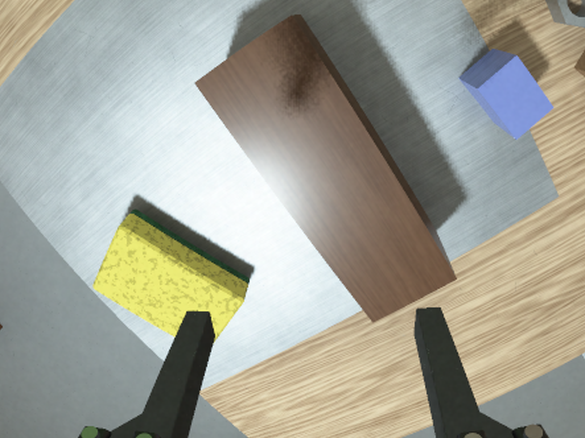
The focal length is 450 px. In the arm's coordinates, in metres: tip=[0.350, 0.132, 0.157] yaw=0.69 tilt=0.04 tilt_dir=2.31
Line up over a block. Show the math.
Block: pixel (328, 166)
Where the gripper would land: (320, 197)
Offset right in the picture ≈ 0.005 m
Offset up in the picture ≈ 0.017 m
Picture right, in the arm's axes = (cos(yaw), sin(yaw)) = (cos(0.69), sin(0.69)) = (0.771, 0.637)
Picture up, in the arm's axes = (-sin(yaw), cos(yaw)) = (-0.637, 0.771)
Move = offset right × picture right + offset up × picture up = 0.005 × (0.771, 0.637) + 0.017 × (-0.637, 0.771) = (-0.007, 0.016) m
Goal = tip + move = (0.350, 0.132) + (-0.007, 0.016) = (0.343, 0.148) m
Distance to move = √((-0.007)² + 0.016²) = 0.017 m
Already lined up (within 0.02 m)? 0.017 < 0.02, so yes
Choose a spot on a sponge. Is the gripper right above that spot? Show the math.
Sponge: pixel (167, 277)
Where the gripper would land: (320, 197)
Offset right in the picture ≈ -0.109 m
Offset up in the picture ≈ -0.071 m
Picture right, in the arm's axes = (cos(yaw), sin(yaw)) = (cos(0.69), sin(0.69)) = (0.771, 0.637)
Picture up, in the arm's axes = (-sin(yaw), cos(yaw)) = (-0.637, 0.771)
Move = offset right × picture right + offset up × picture up = -0.109 × (0.771, 0.637) + (-0.071) × (-0.637, 0.771) = (-0.039, -0.124) m
Goal = tip + move = (0.350, 0.132) + (-0.039, -0.124) = (0.311, 0.008) m
Distance to move = √((-0.039)² + (-0.124)²) = 0.130 m
Lined up (within 0.02 m)? 0.130 ≥ 0.02, so no
